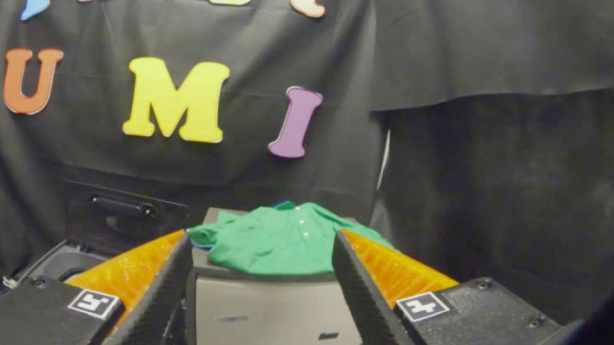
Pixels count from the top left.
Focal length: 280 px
the dark washing machine at (67, 265) z distance from camera:
0.505 m
point (273, 77) distance to camera:
0.929 m
point (203, 146) depth (from camera):
0.913 m
the green garment at (275, 239) camera range:
0.500 m
point (219, 172) observed depth:
0.954 m
point (342, 74) range from camera:
1.000 m
